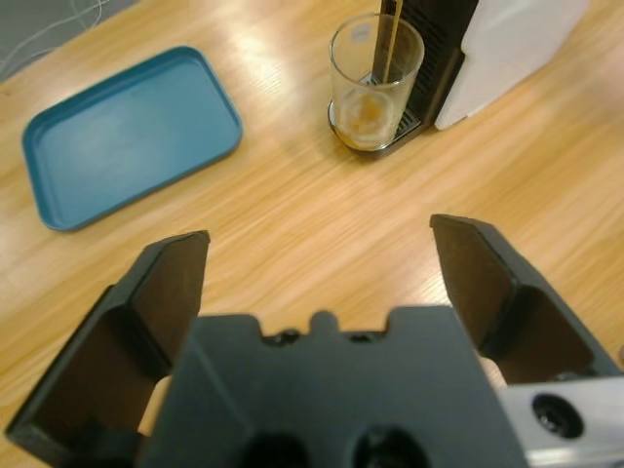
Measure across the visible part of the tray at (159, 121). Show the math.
Physical size ≈ 24.0 cm
Edges: (31, 183), (223, 89)
Size in pixels = √((223 − 31)² + (183 − 89)²) = 214 px
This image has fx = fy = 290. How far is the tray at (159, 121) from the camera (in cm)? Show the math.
Depth = focal length × physical size ÷ size in pixels = 290 × 24.0 ÷ 214 = 32.5 cm
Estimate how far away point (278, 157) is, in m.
0.323
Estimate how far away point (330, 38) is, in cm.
36.4
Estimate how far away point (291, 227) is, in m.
0.301
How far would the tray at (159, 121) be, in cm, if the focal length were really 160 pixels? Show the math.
Depth = focal length × physical size ÷ size in pixels = 160 × 24.0 ÷ 214 = 17.9 cm
